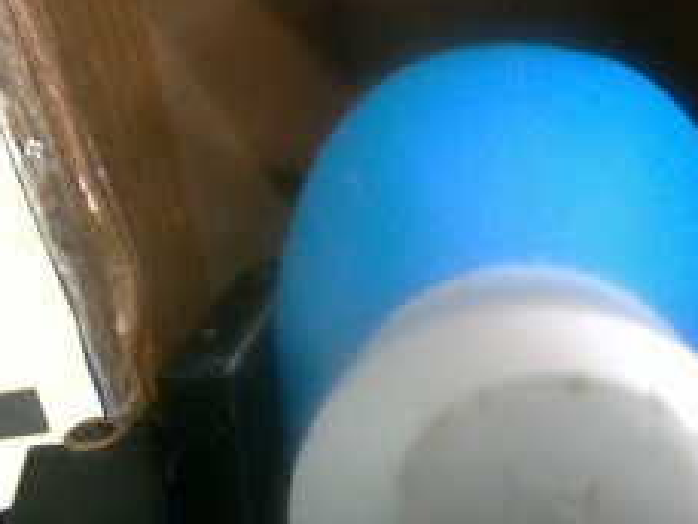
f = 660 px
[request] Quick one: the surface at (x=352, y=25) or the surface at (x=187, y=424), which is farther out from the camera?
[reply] surface at (x=352, y=25)
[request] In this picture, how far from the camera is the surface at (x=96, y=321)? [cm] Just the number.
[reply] 7.9
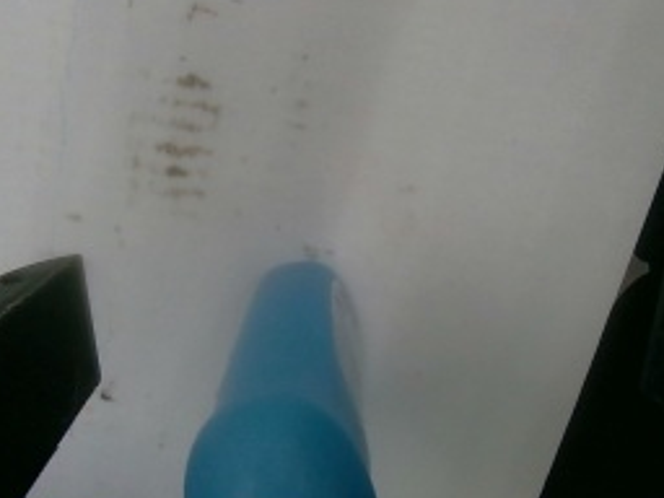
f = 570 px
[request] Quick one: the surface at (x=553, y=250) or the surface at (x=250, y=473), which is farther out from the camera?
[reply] surface at (x=553, y=250)
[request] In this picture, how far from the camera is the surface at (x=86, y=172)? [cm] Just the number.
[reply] 28.5
